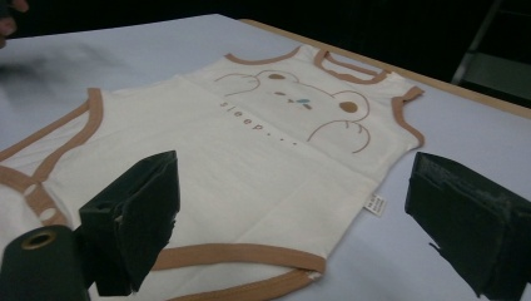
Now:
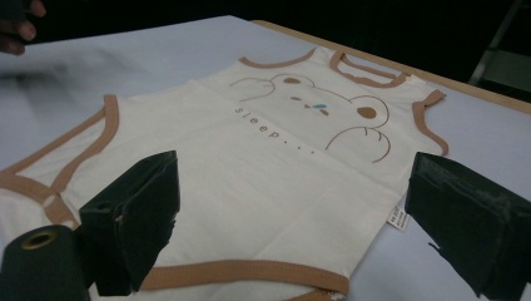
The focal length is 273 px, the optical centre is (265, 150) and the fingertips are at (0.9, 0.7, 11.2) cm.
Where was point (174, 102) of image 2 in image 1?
[159, 96]
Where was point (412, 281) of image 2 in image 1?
[387, 261]
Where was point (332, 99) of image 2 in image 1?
[315, 94]
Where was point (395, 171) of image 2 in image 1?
[373, 160]
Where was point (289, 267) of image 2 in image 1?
[269, 250]
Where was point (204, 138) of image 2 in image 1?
[189, 130]
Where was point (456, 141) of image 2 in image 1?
[432, 133]
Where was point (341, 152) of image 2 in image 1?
[322, 143]
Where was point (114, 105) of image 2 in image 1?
[98, 99]
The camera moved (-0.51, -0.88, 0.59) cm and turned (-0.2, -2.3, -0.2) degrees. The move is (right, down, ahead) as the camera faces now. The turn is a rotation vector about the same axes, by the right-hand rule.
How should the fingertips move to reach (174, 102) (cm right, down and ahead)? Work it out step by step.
Same point in image 1: (159, 96)
Lens distortion: small
With the camera's turn undone = (159, 96) rotated by (0.2, 2.3, 0.2) degrees = (172, 95)
Shift in y = 95 − 102 = -7 px, too small to triangulate
Depth ≈ 31.1 cm
Right of the camera = (x − centre x) × depth ÷ focal length = (174 − 265) × 31.1 ÷ 273 = -10.4 cm
Down from the camera = (y − centre y) × depth ÷ focal length = (102 − 150) × 31.1 ÷ 273 = -5.5 cm
From the fingertips = (right, down, depth) − fingertips = (-10.4, -5.5, 31.1) − (0.9, 0.7, 11.2) = (-11.3, -6.2, 19.9) cm
Between the fingers? no
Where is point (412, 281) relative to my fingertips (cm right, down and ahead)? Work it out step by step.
Same point in image 1: (387, 261)
Lens distortion: small
With the camera's turn undone = (387, 261) rotated by (0.2, 2.3, 0.2) degrees = (400, 262)
Shift in y = 262 − 281 = -19 px
Pixels from centre = 262 − 150 = 112 px
Depth = (focal length × move down − pixels from centre × move ahead) ÷ shift = (273 × (-0.88) − 112 × 0.59) ÷ (-19) = (-240.24 − 66.08) ÷ (-19) = -306.32 ÷ (-19) = 16.1 cm
Right of the camera ≈ 8.8 cm
Down from the camera ≈ 7.8 cm
From the fingertips = (right, down, depth) − fingertips = (8.8, 7.8, 16.1) − (0.9, 0.7, 11.2) = (7.9, 7.1, 4.9) cm
Between the fingers? no
